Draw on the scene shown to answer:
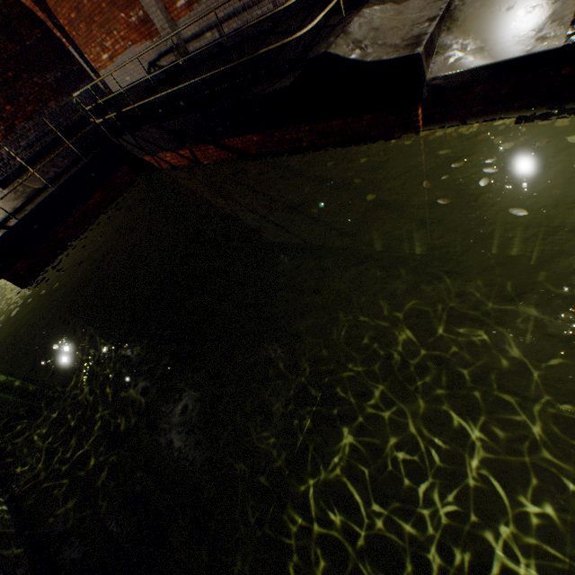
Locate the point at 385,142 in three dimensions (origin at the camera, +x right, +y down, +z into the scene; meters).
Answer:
(1.68, -2.47, 4.90)

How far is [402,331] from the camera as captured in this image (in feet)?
22.4

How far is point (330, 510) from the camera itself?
18.5 feet

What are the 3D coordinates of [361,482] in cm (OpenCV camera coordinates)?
(147, 386, 571)

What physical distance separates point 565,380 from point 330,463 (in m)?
4.63

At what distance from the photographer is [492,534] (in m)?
4.61

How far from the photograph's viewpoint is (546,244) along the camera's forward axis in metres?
5.27

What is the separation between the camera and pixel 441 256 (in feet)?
21.9

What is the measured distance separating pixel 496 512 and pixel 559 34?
683 cm

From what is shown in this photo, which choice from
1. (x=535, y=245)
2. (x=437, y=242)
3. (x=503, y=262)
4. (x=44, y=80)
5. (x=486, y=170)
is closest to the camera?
(x=486, y=170)

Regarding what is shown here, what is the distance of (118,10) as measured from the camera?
7844mm

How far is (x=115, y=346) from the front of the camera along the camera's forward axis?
9.91 meters

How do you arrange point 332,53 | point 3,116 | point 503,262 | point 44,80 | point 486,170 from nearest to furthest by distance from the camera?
point 486,170
point 332,53
point 503,262
point 3,116
point 44,80

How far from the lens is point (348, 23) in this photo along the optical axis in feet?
15.4

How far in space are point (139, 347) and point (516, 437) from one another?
10.4 m

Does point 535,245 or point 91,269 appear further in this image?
point 91,269

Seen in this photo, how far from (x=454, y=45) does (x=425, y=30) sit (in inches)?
18.5

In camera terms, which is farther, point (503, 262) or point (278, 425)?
point (278, 425)

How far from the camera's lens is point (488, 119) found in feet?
14.0

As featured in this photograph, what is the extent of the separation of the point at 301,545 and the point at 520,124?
315 inches

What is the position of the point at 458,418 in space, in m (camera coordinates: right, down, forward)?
(3.34, 2.55, 5.62)

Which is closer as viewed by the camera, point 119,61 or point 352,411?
point 352,411

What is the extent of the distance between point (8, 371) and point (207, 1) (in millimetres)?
12283
